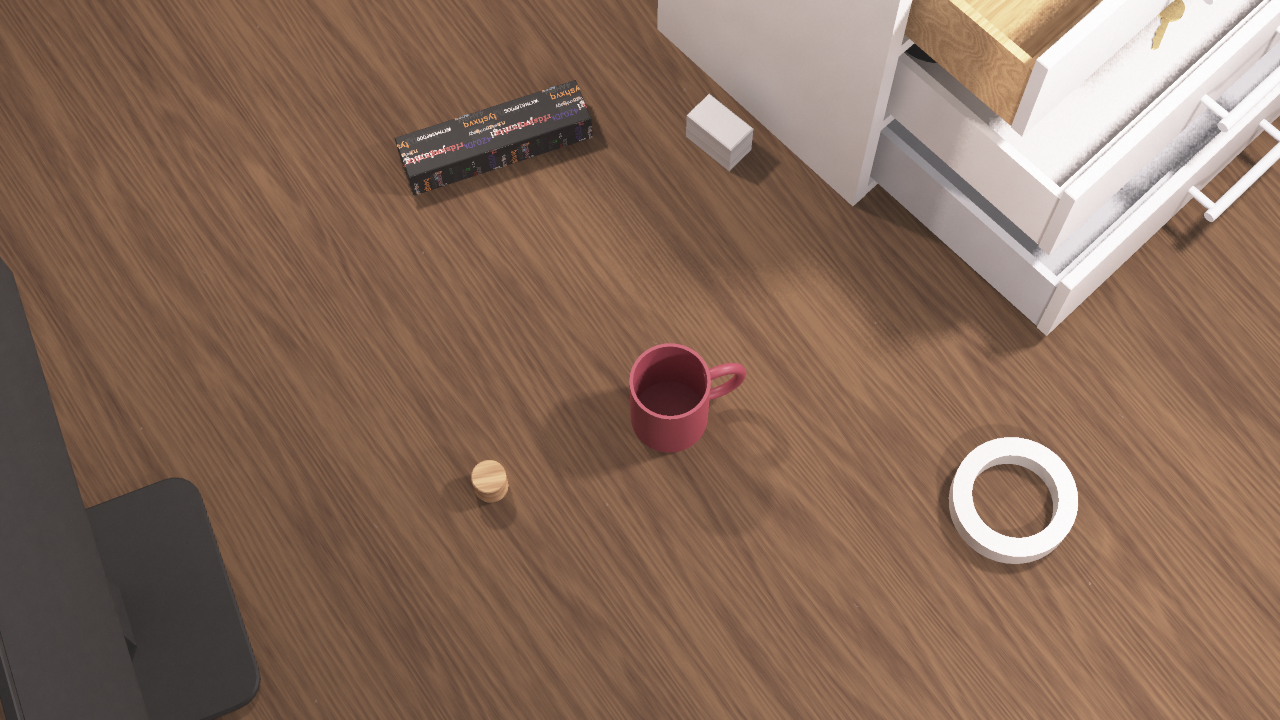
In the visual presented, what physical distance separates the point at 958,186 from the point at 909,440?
25.4 centimetres

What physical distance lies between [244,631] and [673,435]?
16.07 inches

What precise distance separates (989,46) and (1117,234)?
0.266 meters

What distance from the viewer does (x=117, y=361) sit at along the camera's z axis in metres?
1.664

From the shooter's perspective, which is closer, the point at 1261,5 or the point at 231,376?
the point at 1261,5

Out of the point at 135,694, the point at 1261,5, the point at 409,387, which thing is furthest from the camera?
the point at 409,387

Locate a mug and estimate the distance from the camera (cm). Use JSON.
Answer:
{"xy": [674, 393], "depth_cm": 164.5}

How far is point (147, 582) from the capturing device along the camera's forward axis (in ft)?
5.171

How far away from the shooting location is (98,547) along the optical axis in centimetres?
158.8

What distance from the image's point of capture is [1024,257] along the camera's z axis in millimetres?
1583

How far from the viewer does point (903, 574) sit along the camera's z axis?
62.39 inches

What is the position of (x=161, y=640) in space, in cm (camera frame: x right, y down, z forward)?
(-41.2, 24.2, 155.7)

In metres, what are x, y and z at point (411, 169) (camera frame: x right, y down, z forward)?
(-0.214, -0.178, 1.692)

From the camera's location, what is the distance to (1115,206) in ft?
5.558

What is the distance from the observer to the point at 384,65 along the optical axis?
177.8 centimetres

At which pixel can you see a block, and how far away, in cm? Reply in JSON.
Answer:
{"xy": [719, 132], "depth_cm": 169.9}

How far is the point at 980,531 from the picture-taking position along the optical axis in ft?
5.164

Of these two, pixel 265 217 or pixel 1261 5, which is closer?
pixel 1261 5

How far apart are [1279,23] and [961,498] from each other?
49.0 cm
